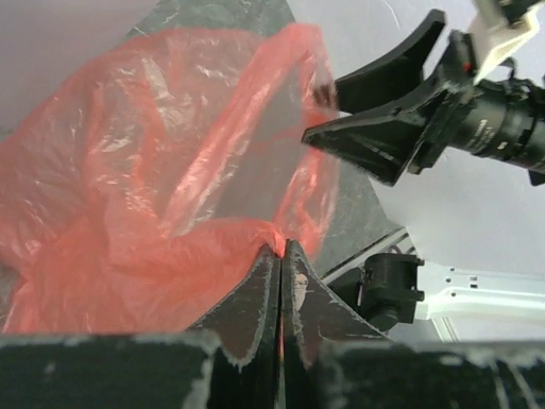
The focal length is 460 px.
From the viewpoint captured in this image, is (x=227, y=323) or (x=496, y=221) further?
(x=496, y=221)

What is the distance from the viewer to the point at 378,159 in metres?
0.347

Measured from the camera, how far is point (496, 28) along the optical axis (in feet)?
0.911

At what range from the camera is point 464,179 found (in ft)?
2.605

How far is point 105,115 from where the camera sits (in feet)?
0.864

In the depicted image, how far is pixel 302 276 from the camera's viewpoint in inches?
4.41

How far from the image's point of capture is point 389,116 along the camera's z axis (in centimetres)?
31.2

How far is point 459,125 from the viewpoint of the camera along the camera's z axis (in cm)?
31.8

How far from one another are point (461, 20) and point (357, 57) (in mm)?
198

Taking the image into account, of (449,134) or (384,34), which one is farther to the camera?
(384,34)

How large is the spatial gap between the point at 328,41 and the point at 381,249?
0.419 metres

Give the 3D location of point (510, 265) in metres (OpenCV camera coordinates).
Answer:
(0.413, 0.105, 0.781)

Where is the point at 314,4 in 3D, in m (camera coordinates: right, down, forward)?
(0.085, -0.397, 0.899)

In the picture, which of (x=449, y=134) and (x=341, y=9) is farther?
(x=341, y=9)

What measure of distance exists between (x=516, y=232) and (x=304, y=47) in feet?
1.950

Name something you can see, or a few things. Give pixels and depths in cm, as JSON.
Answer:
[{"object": "red trash bag", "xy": [149, 172], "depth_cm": 25.7}]

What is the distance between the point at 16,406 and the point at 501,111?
35.1 centimetres

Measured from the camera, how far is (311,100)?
0.353 m
